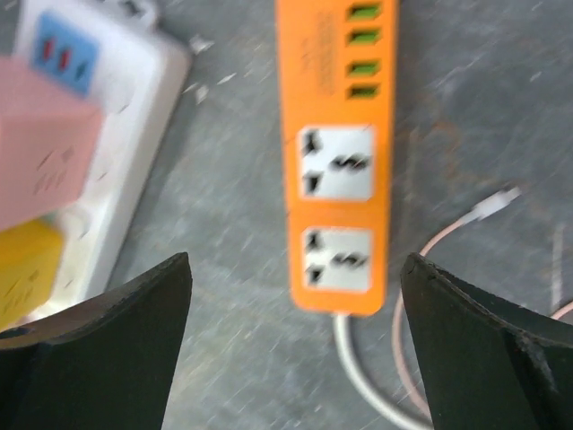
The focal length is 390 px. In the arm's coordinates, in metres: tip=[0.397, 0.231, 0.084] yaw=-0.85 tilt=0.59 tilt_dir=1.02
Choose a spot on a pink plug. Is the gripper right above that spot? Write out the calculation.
Pink plug: at (10, 129)
Spot straight below the gripper: (315, 221)
Offset right in the picture ~ -0.113 m
Offset up in the picture ~ 0.047 m
Picture right, in the arm's axes = (cos(yaw), sin(yaw)) = (cos(-0.85), sin(-0.85)) = (0.660, -0.751)
Picture up, in the arm's axes = (-sin(yaw), cos(yaw)) = (0.751, 0.660)
Move = offset right * picture right + offset up * picture up = -0.113 * (0.660, -0.751) + 0.047 * (0.751, 0.660) = (-0.039, 0.116) m
New position = tip + move = (0.397, 0.231) + (-0.039, 0.116) = (0.358, 0.347) m
Distance to move = sqrt((-0.039)**2 + 0.116**2) = 0.122 m
Lined up (within 0.02 m)? 0.122 >= 0.02, so no
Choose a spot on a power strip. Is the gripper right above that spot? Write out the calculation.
Power strip: at (337, 33)
Spot straight below the gripper: (315, 221)
Offset right in the picture ~ 0.009 m
Offset up in the picture ~ 0.084 m
Picture right, in the arm's axes = (cos(yaw), sin(yaw)) = (cos(-0.85), sin(-0.85)) = (0.660, -0.751)
Picture up, in the arm's axes = (-sin(yaw), cos(yaw)) = (0.751, 0.660)
Move = offset right * picture right + offset up * picture up = 0.009 * (0.660, -0.751) + 0.084 * (0.751, 0.660) = (0.069, 0.049) m
New position = tip + move = (0.397, 0.231) + (0.069, 0.049) = (0.466, 0.280) m
Distance to move = sqrt(0.069**2 + 0.049**2) = 0.085 m
Lined up (within 0.02 m)? 0.085 >= 0.02, so no
